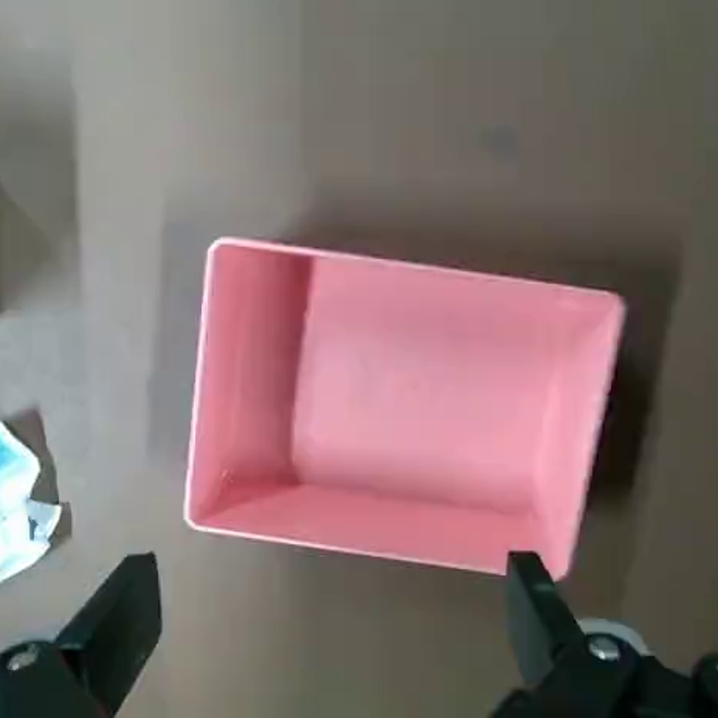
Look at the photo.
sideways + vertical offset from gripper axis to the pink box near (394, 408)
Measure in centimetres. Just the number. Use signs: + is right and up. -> [2.9, -5.1]
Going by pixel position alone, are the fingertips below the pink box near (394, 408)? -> yes
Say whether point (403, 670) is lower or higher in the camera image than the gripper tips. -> lower
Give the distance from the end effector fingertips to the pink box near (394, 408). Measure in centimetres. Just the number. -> 42.1
